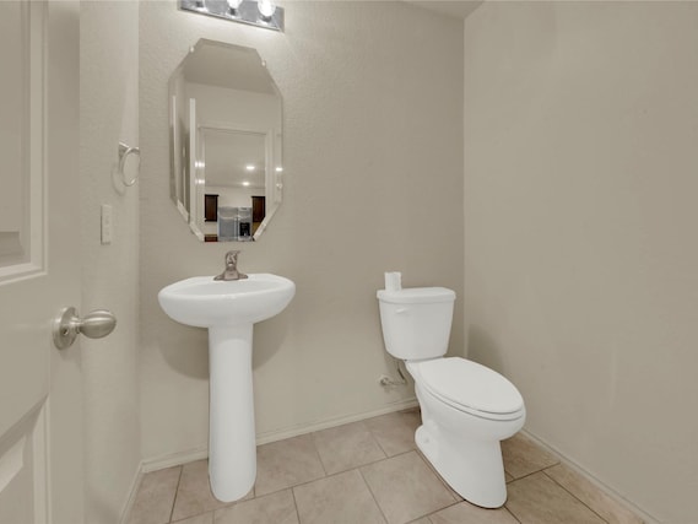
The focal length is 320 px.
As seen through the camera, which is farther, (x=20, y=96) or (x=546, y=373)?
(x=546, y=373)

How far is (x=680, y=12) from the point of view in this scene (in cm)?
108

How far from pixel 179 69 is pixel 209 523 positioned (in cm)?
184

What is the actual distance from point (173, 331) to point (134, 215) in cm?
53

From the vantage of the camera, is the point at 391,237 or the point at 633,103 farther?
the point at 391,237

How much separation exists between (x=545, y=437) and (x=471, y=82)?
198 centimetres

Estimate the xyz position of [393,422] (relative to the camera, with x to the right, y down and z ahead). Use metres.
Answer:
(0.24, 0.89, 1.76)

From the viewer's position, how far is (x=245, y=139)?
1.53m

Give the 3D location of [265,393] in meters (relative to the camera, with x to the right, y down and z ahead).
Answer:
(-0.42, 0.66, 1.59)

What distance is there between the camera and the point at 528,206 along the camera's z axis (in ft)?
5.25

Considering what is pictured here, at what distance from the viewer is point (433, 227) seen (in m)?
1.91

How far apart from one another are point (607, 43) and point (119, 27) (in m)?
1.86

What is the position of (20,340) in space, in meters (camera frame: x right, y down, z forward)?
(-0.37, 0.09, 0.35)

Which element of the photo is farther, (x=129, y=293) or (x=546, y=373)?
(x=546, y=373)

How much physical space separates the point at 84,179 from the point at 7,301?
664 millimetres

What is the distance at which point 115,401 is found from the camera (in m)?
1.08

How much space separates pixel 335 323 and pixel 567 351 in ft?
3.57

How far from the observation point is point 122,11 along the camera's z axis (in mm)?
1146

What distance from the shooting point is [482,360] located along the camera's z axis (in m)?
1.86

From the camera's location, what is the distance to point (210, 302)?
1.06m

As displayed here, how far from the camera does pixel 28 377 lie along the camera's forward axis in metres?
0.37

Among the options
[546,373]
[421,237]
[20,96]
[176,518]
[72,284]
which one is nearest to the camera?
[20,96]

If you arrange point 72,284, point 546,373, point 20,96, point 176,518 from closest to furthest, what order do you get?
point 20,96
point 72,284
point 176,518
point 546,373
